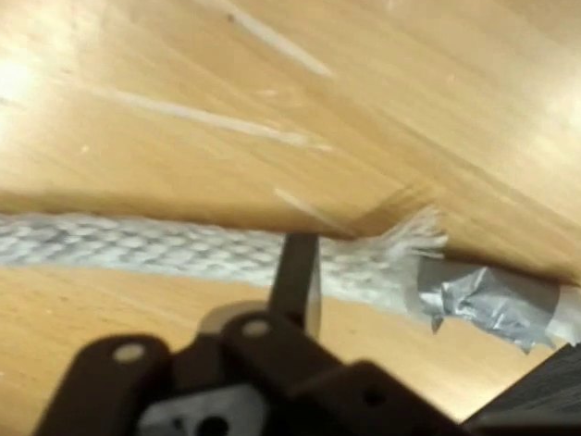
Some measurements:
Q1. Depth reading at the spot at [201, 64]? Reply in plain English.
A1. Roughly 0.19 m.

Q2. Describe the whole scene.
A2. A pale braided rope lies across a wooden surface, with a frayed patch and shiny tape wrapped around it near the right side. A gripper reaches in from the bottom edge, with its finger over the rope. The surface has several light scuff marks and some bright reflections.

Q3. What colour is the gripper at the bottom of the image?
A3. Mostly black.

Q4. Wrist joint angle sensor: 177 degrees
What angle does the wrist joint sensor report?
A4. The wrist joint sensor reports 177 degrees.

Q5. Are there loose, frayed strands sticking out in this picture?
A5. Yes, there are.

